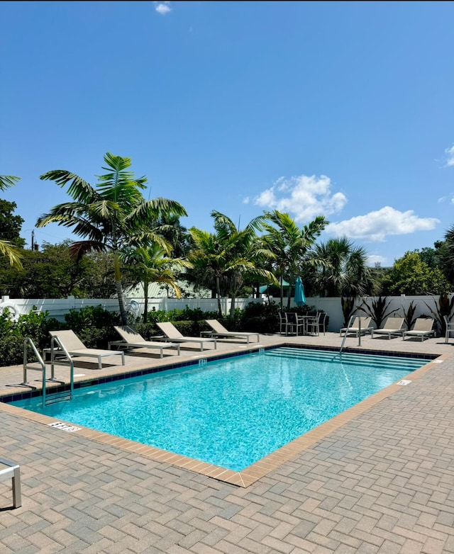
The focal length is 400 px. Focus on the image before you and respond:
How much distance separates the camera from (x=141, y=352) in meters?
12.8

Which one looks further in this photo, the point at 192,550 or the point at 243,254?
the point at 243,254

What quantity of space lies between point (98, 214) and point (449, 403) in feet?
34.5

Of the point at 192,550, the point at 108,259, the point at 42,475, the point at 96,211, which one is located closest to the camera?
the point at 192,550

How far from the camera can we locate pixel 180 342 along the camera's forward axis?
549 inches

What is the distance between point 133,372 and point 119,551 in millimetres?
7203

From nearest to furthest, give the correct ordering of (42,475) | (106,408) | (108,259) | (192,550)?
(192,550)
(42,475)
(106,408)
(108,259)

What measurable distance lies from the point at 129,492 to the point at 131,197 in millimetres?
11142

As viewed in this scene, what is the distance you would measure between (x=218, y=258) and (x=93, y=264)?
8204 mm

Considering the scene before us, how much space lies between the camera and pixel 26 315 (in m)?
11.0

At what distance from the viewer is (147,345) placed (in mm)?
11773

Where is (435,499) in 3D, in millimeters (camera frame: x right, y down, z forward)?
(1649, 1762, 3207)

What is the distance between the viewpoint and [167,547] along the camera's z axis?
2590mm

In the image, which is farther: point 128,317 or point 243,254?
point 243,254

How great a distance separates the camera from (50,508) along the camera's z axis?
314 centimetres

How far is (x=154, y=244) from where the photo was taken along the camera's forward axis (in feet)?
47.8

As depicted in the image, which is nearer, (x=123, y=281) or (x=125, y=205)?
(x=125, y=205)

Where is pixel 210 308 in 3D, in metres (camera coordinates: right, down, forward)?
(-0.81, 1.53, 19.67)

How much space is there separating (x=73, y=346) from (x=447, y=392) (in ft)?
27.5

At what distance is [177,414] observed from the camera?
719cm

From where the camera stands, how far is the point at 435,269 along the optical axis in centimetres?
2838

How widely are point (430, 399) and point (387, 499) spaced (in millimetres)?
3874

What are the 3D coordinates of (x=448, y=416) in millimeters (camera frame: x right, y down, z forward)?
(3057, 1932, 5582)
